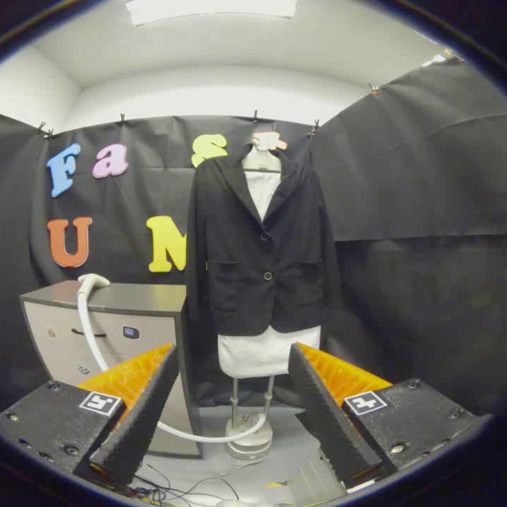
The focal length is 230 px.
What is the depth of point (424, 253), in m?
0.55
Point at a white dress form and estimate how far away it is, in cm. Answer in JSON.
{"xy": [267, 352], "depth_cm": 61.8}
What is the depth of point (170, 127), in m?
1.00
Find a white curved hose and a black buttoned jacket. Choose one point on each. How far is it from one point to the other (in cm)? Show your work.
White curved hose: pixel (87, 331), depth ≈ 41.3 cm
Black buttoned jacket: pixel (263, 246), depth ≈ 63.7 cm
Difference across the image ≈ 48.1 cm
Depth difference = 63.7 - 41.3 = 22.4 cm
Total distance = √(difference across the image² + depth difference²) = √(48.1² + 22.4²) = 53.1 cm
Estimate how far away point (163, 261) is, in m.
1.07
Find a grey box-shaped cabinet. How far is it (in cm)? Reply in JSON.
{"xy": [120, 331], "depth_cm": 49.3}
